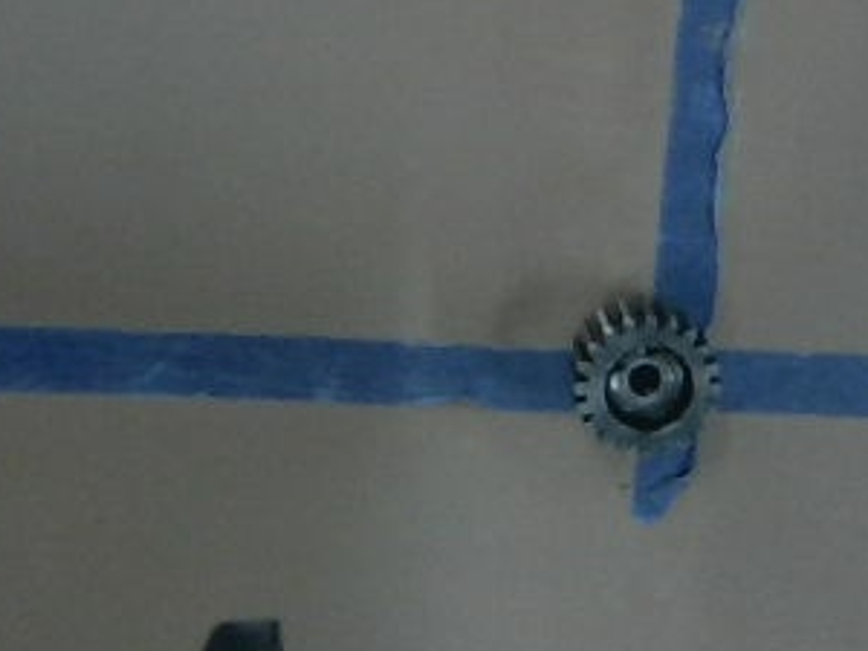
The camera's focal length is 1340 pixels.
(1) So how far away from us is the small dark toothed gear at pixel (646,371) in this picture (metres)? Just the number.
Solution: 0.200
(2) 0.048 m: is the small dark toothed gear at pixel (646,371) wider than that? Yes or no?
Solution: no
